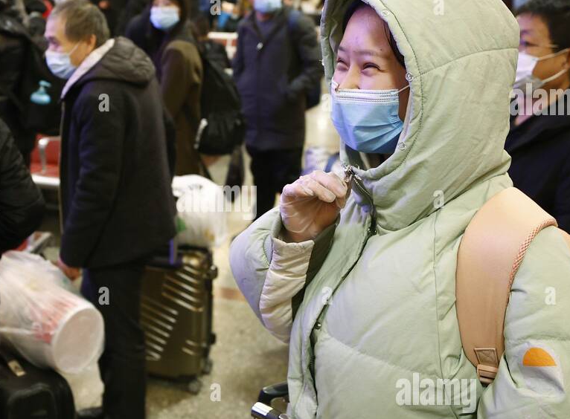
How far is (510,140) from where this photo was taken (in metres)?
2.42

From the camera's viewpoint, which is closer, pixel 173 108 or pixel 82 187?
pixel 82 187

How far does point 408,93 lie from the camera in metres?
1.21

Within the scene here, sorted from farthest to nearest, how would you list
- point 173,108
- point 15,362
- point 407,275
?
point 173,108
point 15,362
point 407,275

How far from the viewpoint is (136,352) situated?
2771 millimetres

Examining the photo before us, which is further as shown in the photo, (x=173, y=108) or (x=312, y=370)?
(x=173, y=108)

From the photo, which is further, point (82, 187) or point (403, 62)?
point (82, 187)

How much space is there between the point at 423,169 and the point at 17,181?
1.38 metres

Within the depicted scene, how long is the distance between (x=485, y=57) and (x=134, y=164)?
1.69 meters

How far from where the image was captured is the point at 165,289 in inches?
130

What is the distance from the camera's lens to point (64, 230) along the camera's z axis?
2603mm

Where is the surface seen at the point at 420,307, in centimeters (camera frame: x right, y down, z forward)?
(20, 15, 115)

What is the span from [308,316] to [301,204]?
201 mm

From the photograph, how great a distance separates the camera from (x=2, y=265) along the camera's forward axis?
2.70 meters

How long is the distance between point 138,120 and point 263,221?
1.31 m

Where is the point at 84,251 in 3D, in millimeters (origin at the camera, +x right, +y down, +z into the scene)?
(-713, 149, 2580)

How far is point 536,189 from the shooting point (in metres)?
2.33

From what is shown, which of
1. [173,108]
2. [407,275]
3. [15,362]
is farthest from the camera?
[173,108]

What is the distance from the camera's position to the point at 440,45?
3.70 ft

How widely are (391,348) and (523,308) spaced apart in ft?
0.67

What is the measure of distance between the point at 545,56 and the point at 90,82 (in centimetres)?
147

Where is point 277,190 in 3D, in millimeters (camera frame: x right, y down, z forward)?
(-51, -126, 4989)

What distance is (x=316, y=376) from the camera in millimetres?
1271
